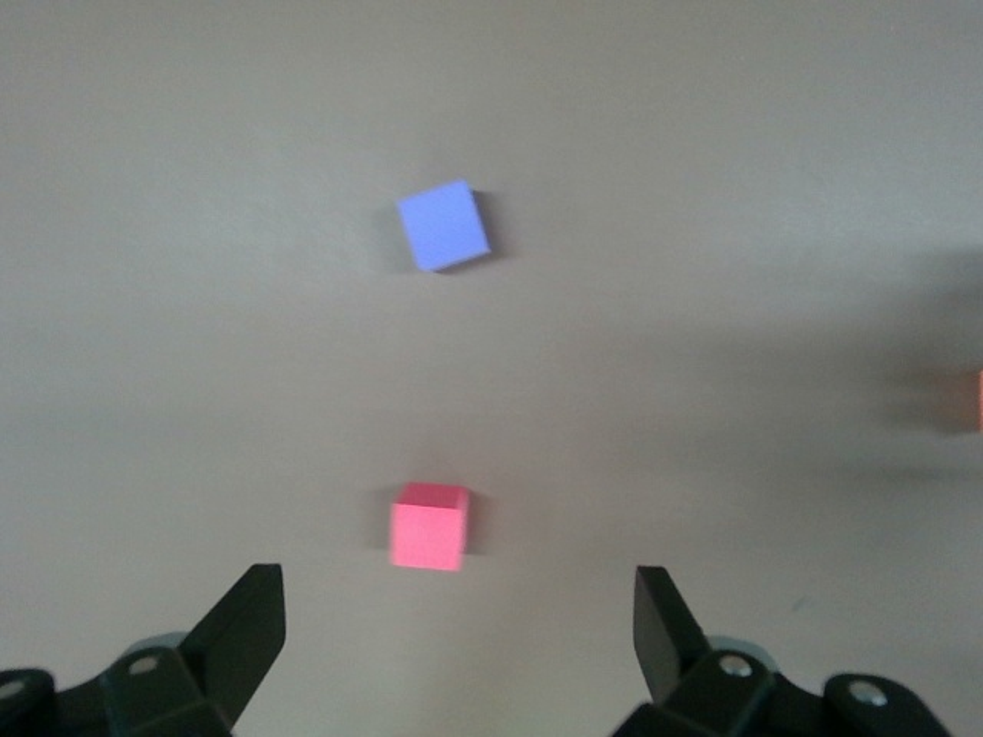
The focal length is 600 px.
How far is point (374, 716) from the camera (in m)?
0.654
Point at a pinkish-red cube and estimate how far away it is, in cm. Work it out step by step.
Pixel: (427, 530)
Edge pixels: (425, 567), (432, 484)
Apparent span = √((432 − 425)² + (567 − 484)²) = 83 px
Actual span ≈ 7.9 cm
Distance from the camera = focal length × actual span ÷ apparent span = 600 × 7.9 ÷ 83 = 57.1 cm
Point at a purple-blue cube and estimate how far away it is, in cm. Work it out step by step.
Pixel: (441, 221)
Edge pixels: (431, 188), (456, 263)
Apparent span = √((456 − 431)² + (263 − 188)²) = 79 px
Actual span ≈ 6.5 cm
Distance from the camera = focal length × actual span ÷ apparent span = 600 × 6.5 ÷ 79 = 49.4 cm
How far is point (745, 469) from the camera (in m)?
0.587
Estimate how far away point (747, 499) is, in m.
0.592
